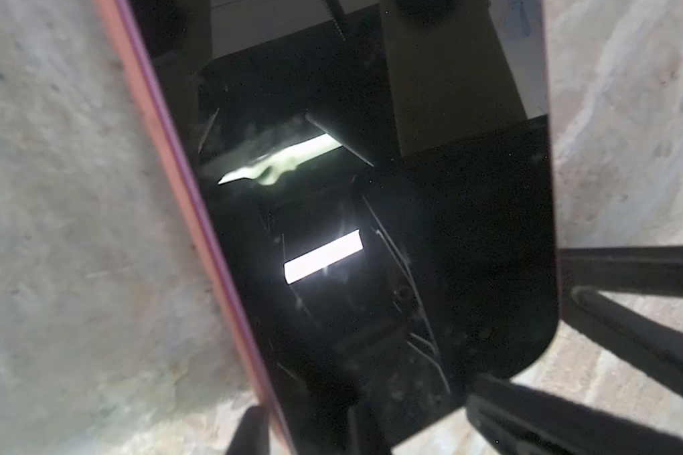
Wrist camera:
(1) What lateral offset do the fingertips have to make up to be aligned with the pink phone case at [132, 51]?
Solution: 2.5 centimeters left.
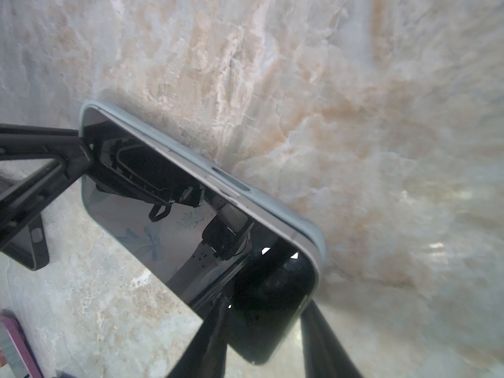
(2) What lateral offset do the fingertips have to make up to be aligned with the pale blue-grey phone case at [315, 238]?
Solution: 2.3 centimeters right.
